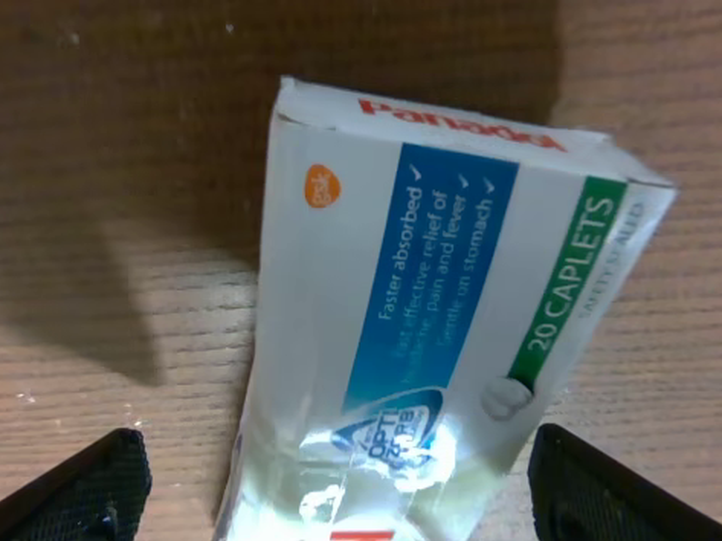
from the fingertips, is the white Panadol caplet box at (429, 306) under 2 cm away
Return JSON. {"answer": false}
